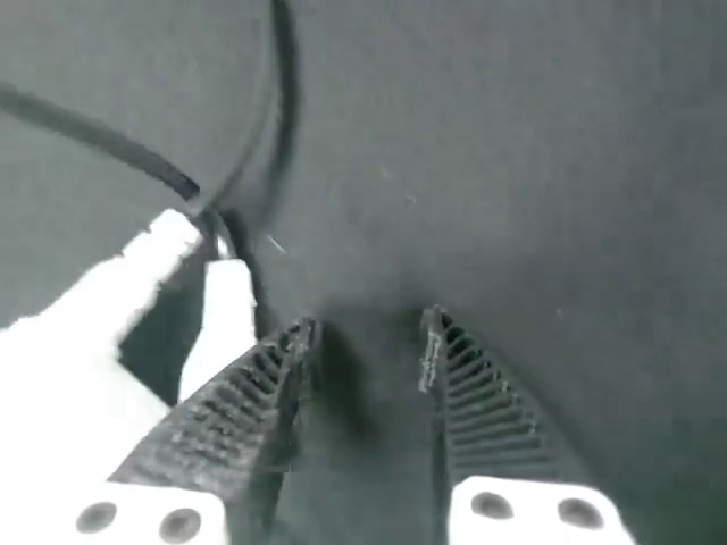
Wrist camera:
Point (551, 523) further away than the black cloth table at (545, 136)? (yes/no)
no

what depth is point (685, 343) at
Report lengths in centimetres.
12.9 centimetres

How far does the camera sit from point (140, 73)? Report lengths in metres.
0.132 metres

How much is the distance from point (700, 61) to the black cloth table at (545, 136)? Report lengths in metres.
0.041 metres

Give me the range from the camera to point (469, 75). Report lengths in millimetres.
129 millimetres

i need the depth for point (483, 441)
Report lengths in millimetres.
90 millimetres

